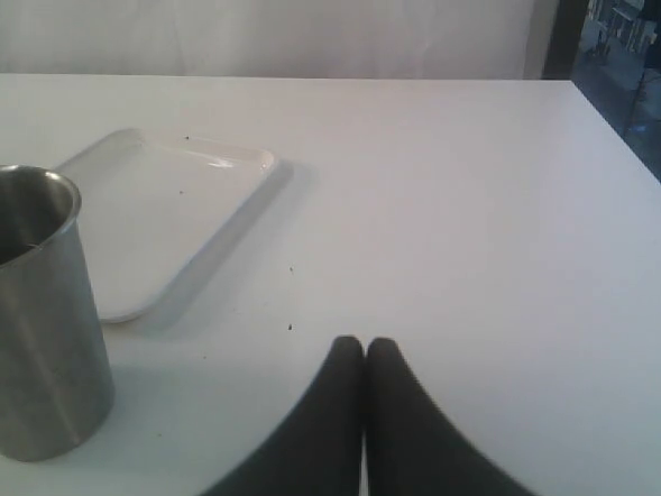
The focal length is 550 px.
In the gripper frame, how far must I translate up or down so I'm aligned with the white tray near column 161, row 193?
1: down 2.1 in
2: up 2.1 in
1: down 2.1 in
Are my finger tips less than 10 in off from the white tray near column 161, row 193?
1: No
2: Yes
1: No
